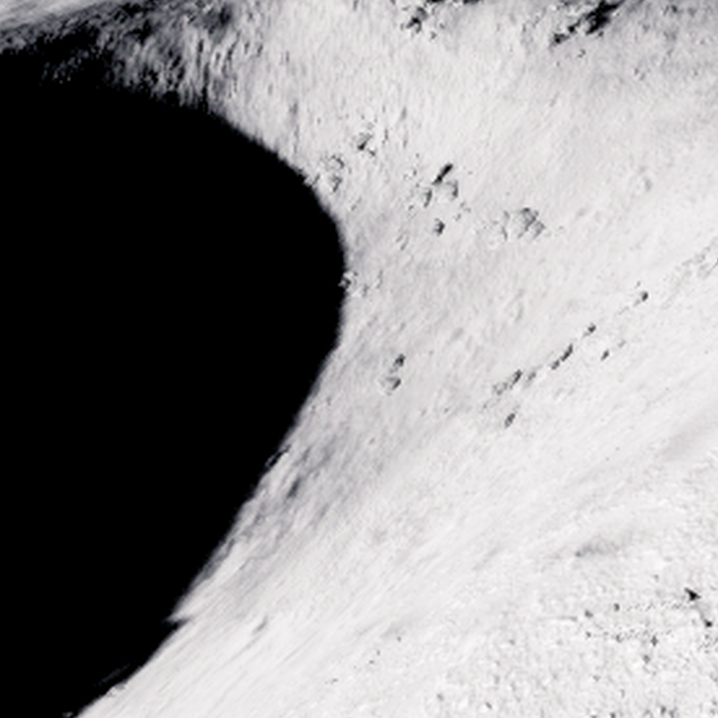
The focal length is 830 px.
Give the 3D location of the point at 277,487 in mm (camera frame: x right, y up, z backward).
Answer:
(-2931, -4786, -33070)

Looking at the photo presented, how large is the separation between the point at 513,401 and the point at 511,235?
17.3 meters

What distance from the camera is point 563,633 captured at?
13.3 feet

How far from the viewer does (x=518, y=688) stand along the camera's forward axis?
3842mm

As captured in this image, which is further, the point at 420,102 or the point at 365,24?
the point at 365,24

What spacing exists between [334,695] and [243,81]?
64.3 metres

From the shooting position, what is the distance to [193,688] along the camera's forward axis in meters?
19.7

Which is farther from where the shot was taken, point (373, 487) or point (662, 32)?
point (662, 32)

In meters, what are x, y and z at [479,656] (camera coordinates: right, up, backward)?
(0.64, -1.50, -4.34)

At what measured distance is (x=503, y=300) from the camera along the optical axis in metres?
36.0

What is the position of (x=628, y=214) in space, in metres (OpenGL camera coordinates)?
(11.23, 6.03, -33.04)

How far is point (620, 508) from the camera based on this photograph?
16.6ft

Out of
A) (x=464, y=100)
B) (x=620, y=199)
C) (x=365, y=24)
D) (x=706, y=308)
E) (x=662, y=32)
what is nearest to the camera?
(x=706, y=308)

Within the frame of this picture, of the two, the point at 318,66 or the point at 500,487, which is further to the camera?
the point at 318,66

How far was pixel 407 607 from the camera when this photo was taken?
8.75 m

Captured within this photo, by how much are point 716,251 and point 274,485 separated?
19.8m

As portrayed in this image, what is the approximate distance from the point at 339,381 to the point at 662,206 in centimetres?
1678

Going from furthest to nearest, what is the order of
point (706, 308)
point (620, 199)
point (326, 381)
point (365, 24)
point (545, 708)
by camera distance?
1. point (365, 24)
2. point (326, 381)
3. point (620, 199)
4. point (706, 308)
5. point (545, 708)

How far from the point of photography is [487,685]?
159 inches

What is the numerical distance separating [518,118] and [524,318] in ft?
68.5

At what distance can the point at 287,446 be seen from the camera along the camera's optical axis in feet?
119

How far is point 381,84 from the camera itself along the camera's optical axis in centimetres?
5841

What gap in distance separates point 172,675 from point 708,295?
15.7 m
